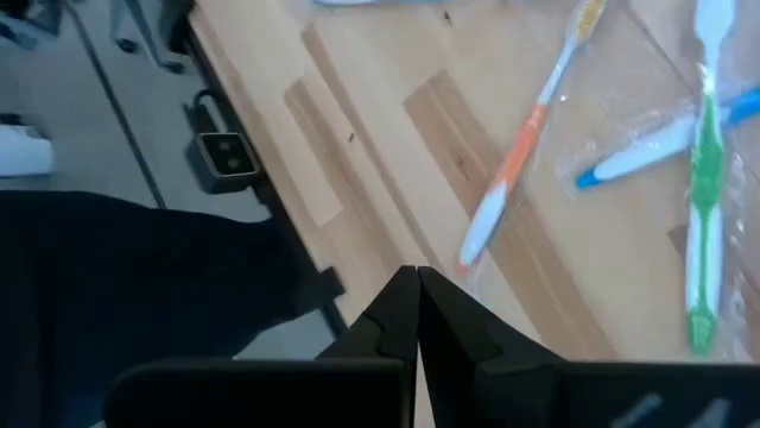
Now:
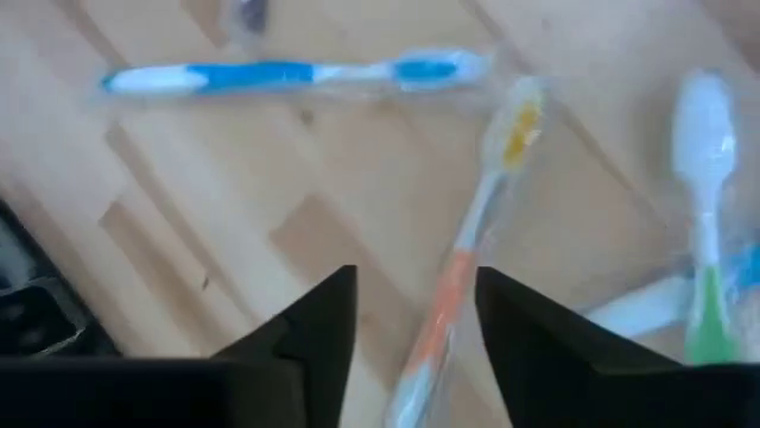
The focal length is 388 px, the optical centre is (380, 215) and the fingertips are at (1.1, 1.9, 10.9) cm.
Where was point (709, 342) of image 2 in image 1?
[707, 155]
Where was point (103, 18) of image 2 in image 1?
out of view
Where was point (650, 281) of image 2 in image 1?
[670, 122]
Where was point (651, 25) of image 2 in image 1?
out of view
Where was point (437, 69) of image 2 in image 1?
out of view
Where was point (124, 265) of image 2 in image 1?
[293, 127]
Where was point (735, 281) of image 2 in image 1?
[729, 116]
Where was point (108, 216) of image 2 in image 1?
[290, 91]
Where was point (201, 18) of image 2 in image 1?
out of view
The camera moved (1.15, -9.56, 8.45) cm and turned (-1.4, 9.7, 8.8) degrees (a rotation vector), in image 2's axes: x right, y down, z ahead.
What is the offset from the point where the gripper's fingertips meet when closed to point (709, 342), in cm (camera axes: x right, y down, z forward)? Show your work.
Same point in image 1: (707, 155)
Lens distortion: small
With the camera's turn undone = (707, 155) rotated by (1.4, -9.7, -8.8) degrees = (598, 113)
Disparity in y = 113 − 342 = -229 px
Pixels from centre = 113 − 215 = -102 px
Depth = (focal length × move down − pixels from centre × move ahead) ÷ disparity = (388 × (-9.56) − (-102) × 8.45) ÷ (-229) = (-3709.28 − (-861.9)) ÷ (-229) = -2847.38 ÷ (-229) = 12.4 cm
Right of the camera = (x − centre x) × depth ÷ focal length = (709 − 380) × 12.4 ÷ 388 = 10.5 cm
Down from the camera = (y − centre y) × depth ÷ focal length = (342 − 215) × 12.4 ÷ 388 = 4.1 cm
Offset = (right, down, depth) − fingertips = (10.5, 4.1, 12.4) − (1.1, 1.9, 10.9) = (9.4, 2.2, 1.5) cm
If I closed now, would that point be between the fingertips? no
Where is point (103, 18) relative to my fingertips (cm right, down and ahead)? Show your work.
Same point in image 1: out of view, so can't triangulate
Depth by eye ≈ 18.7 cm
Right of the camera ≈ -13.5 cm
Down from the camera ≈ -9.6 cm
Offset = (right, down, depth) − fingertips = (-13.5, -9.6, 18.7) − (1.1, 1.9, 10.9) = (-14.6, -11.5, 7.8) cm
If I closed now, would that point be between the fingertips? no
